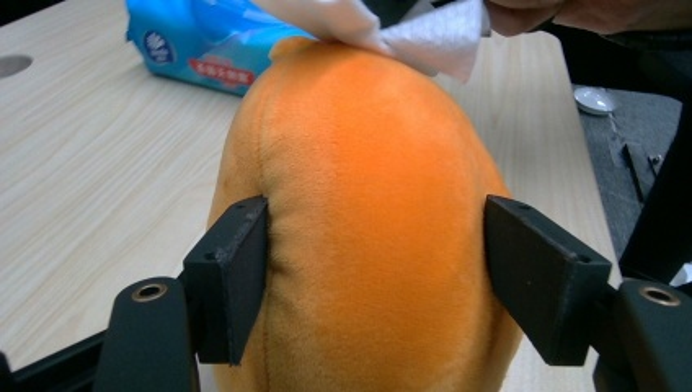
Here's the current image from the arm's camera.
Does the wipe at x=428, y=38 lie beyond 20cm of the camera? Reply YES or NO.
NO
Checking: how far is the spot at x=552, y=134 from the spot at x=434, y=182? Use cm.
23.6
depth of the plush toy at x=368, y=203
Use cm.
7.6
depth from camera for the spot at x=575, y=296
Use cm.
6.2
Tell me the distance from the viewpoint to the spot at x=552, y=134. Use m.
0.270
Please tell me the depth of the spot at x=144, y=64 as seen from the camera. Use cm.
33.7
